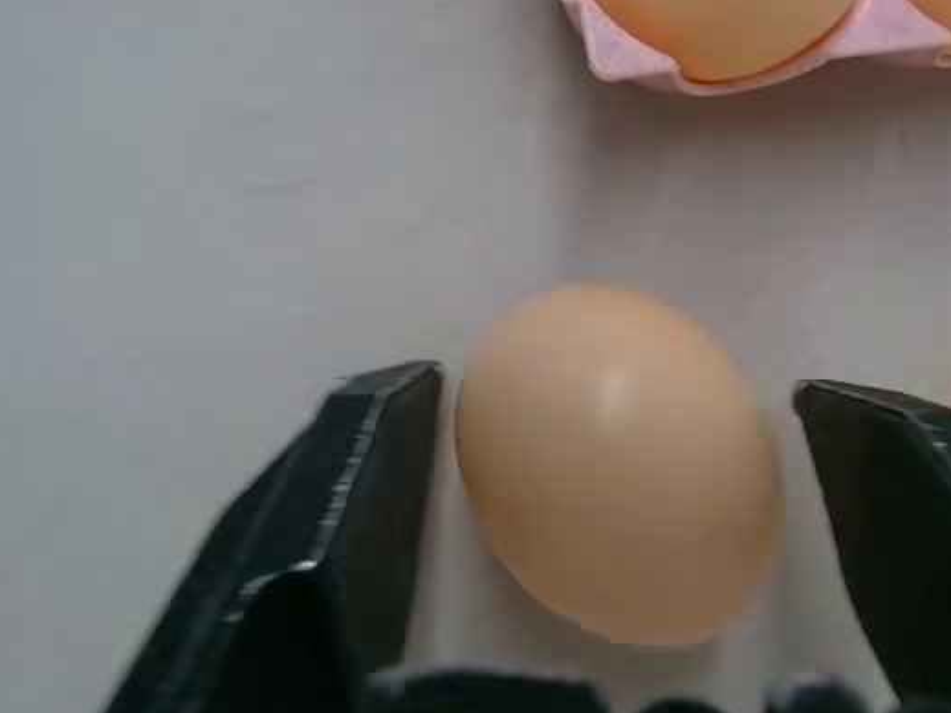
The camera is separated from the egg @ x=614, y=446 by 8.1 cm.
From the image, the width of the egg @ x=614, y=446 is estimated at 3.7 cm.
